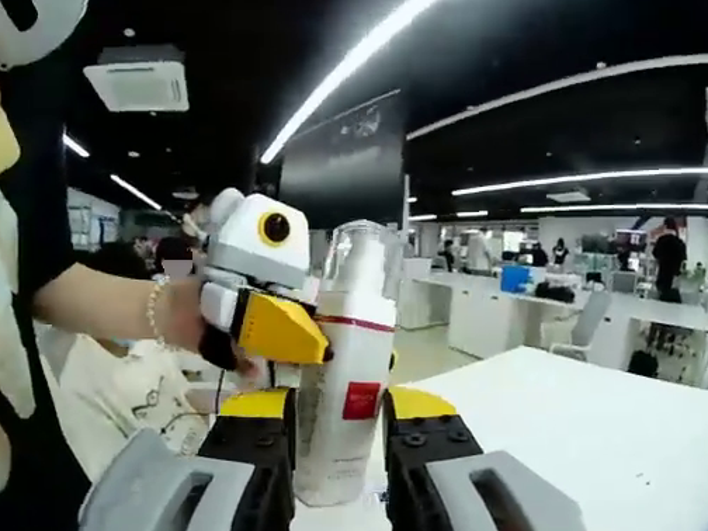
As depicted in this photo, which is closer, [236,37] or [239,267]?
[239,267]

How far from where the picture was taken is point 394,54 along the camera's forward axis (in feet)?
6.97

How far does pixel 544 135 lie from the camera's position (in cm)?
294.1

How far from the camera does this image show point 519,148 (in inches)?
135.63

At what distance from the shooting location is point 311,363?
0.10m

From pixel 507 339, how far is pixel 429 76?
2601mm

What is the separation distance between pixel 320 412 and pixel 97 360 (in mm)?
724

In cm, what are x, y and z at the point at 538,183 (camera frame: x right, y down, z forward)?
(320.0, -138.4, 426.6)

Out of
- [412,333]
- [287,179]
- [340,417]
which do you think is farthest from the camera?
[412,333]

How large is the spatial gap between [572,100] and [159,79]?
394.6 centimetres

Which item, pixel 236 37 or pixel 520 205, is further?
pixel 520 205

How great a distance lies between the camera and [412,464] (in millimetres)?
62

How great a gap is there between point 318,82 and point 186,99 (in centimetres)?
128.2

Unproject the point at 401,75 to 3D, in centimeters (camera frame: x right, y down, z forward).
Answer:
(47.9, -184.4, 243.9)

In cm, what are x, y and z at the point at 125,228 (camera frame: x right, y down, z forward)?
(-418.1, -66.0, 425.3)

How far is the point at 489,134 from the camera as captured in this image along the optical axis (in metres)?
3.27

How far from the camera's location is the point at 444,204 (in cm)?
548.8

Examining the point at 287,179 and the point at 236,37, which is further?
the point at 236,37

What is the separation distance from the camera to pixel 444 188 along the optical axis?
5.40 metres

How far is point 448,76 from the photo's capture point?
2.33 m

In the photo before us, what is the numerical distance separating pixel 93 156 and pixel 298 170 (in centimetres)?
472.1

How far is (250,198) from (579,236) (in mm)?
6018

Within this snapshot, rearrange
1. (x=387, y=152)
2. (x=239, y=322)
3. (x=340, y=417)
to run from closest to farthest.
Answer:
(x=340, y=417)
(x=239, y=322)
(x=387, y=152)
